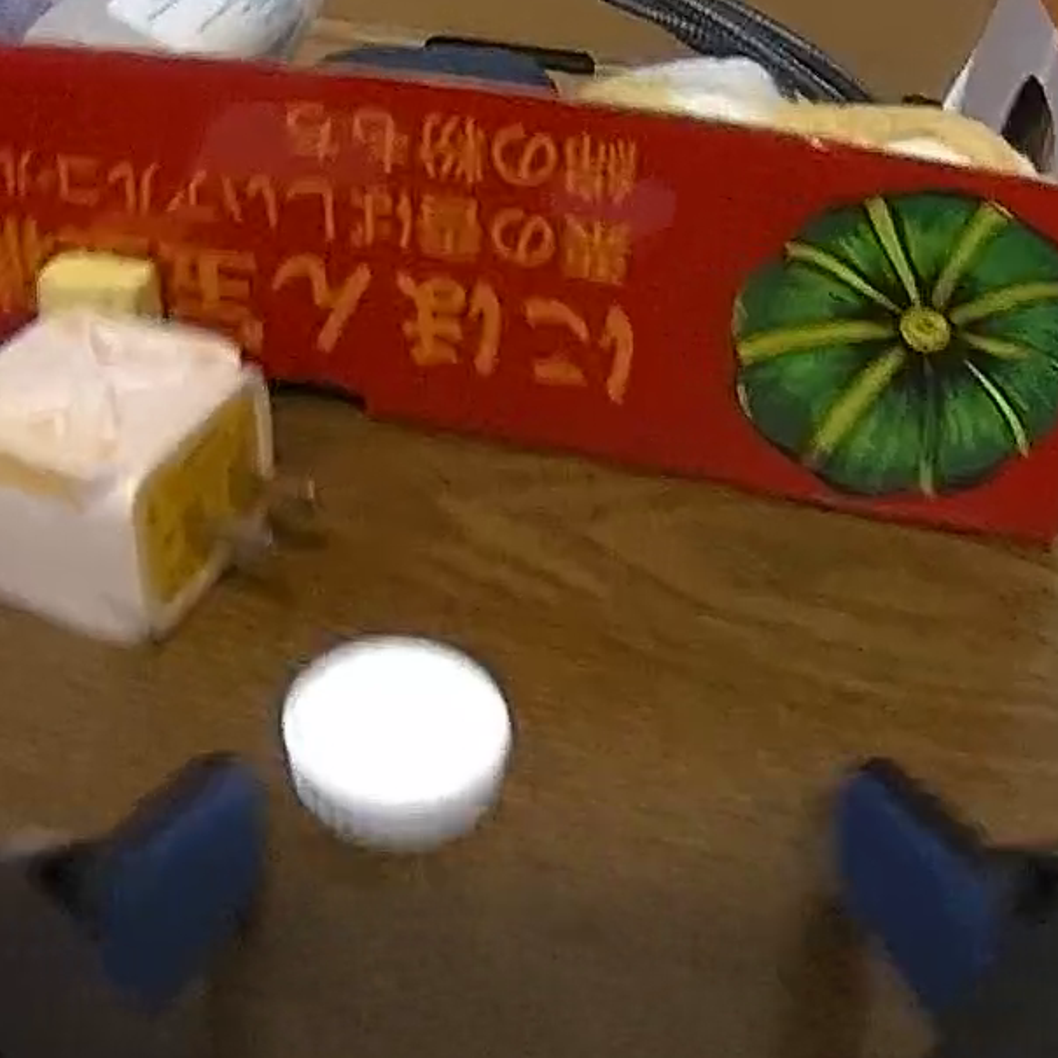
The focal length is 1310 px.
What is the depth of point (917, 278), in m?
0.202
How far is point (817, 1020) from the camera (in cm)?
15.0
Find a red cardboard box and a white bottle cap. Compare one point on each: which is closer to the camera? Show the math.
Red cardboard box: pixel (894, 336), depth ≈ 20.9 cm
White bottle cap: pixel (397, 730), depth ≈ 17.1 cm
Comparison: 17.1 < 20.9
Closer: white bottle cap
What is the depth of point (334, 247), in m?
0.223
